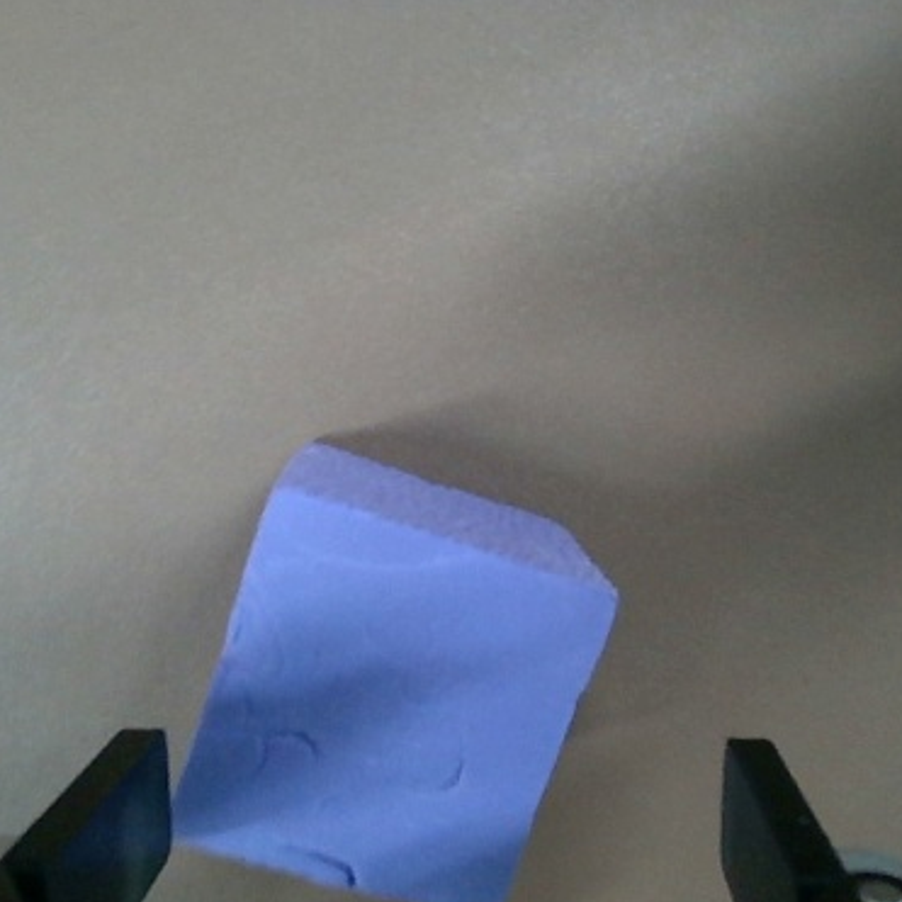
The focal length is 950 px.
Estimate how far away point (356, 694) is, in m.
0.149
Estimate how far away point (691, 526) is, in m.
0.211
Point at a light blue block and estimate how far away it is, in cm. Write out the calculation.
Pixel: (419, 626)
Endpoints: (230, 636), (560, 746)
Apparent size = √((560 - 230)² + (746 - 636)²) = 348 px
True size ≈ 5.6 cm
Distance = focal length · true size / apparent size = 950 · 5.6 / 348 = 15.3 cm
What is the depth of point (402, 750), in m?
0.150
